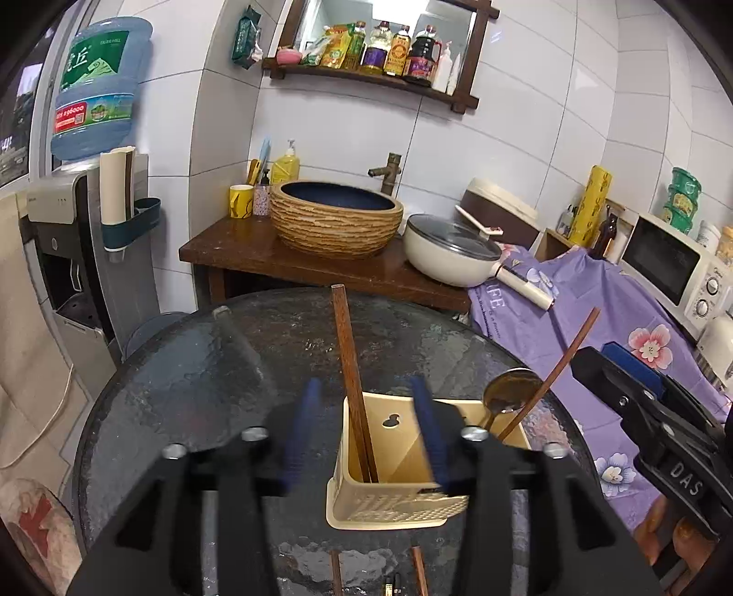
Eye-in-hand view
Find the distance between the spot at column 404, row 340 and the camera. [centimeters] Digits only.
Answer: 51.5
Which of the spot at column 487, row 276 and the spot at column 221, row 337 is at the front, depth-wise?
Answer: spot at column 221, row 337
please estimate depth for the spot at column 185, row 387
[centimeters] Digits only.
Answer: 31.9
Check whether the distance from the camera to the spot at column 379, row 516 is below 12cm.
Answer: no
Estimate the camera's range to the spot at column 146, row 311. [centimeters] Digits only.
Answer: 72.6
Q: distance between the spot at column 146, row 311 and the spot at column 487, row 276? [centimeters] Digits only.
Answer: 106.1
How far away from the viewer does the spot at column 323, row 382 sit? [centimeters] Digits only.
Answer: 39.4
